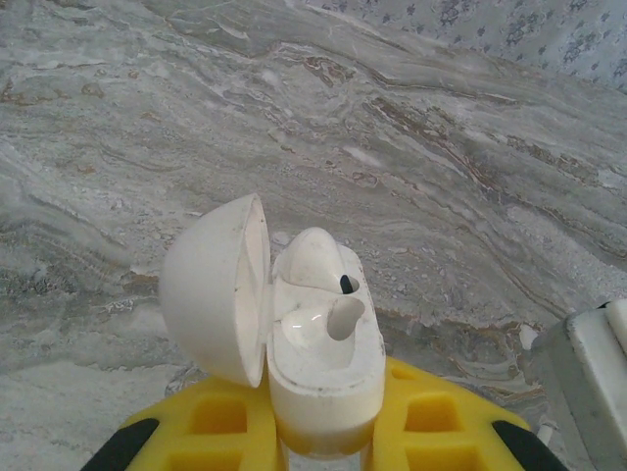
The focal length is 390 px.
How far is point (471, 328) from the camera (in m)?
0.245
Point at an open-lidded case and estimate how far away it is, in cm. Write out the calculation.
Position in the image: (304, 316)
Endpoints: (188, 229), (381, 403)
Span in the image = √((381 − 188)² + (403 − 229)²) = 260 px
Actual span ≈ 4.5 cm
Distance = focal length × actual span / span in the image = 390 × 4.5 / 260 = 6.8 cm
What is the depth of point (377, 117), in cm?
35.4
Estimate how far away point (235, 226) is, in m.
0.069
